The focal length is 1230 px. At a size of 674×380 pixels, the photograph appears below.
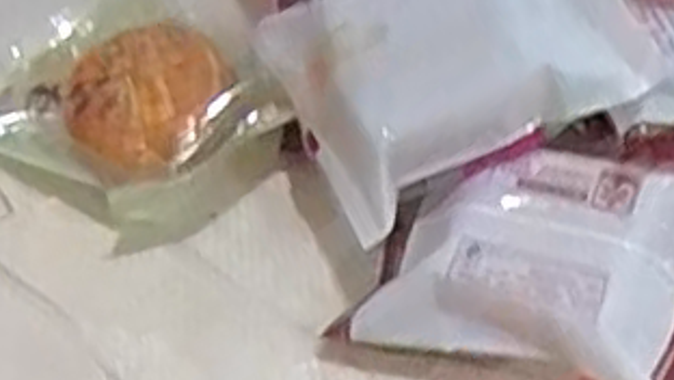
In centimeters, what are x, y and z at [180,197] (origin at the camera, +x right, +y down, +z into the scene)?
(-6.0, 0.3, 48.2)

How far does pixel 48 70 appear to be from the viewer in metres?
0.520

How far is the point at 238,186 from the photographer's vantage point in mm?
495

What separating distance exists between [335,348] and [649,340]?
111 mm

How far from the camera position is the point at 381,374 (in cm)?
43.3

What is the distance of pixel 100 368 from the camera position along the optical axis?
44.5 centimetres

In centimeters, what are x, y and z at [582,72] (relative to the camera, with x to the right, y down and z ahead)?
(8.5, -4.1, 42.2)

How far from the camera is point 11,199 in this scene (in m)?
0.507

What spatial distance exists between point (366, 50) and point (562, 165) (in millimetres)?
82

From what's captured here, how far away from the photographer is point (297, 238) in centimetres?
47.6

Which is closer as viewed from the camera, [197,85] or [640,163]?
[640,163]

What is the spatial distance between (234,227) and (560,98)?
0.466 feet

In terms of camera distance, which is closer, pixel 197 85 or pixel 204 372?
pixel 204 372

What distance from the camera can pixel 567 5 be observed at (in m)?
0.441

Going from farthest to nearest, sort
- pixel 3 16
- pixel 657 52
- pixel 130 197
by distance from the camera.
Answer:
pixel 3 16, pixel 130 197, pixel 657 52

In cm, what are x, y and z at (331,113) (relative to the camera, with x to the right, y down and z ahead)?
(-0.2, -2.8, 45.9)

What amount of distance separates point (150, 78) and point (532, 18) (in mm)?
159

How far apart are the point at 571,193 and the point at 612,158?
20 mm

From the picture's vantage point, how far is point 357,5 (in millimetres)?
461

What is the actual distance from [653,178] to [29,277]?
0.772 feet

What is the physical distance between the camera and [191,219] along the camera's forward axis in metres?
0.490

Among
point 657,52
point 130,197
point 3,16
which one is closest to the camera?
point 657,52

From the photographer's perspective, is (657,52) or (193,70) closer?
(657,52)
